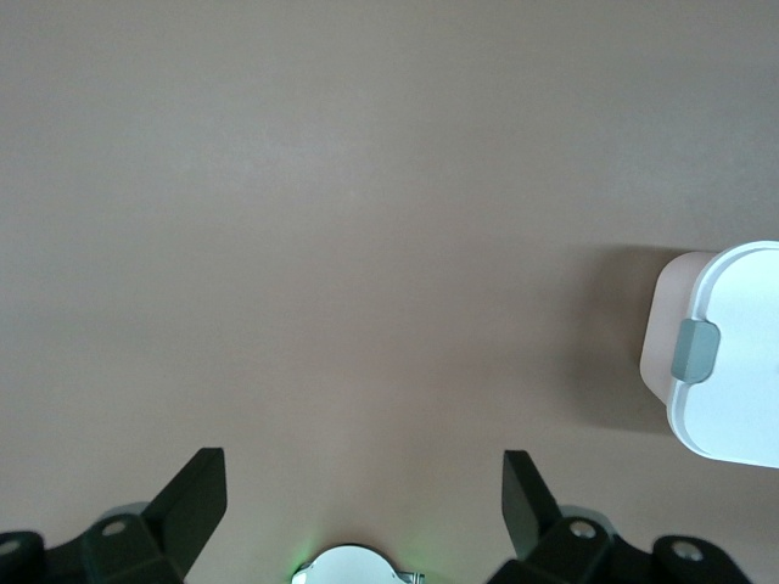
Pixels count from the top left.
How long is the grey clip at (696, 351) in reality (centimeters)? Format: JSON
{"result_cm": 6.8}
Depth to the tub at (732, 365), please. Report lengths in centimeters. Format: JSON
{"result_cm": 48.6}
What's the camera depth reading for the grey clip at (696, 351) (centimeters)? Format: JSON
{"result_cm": 47.7}
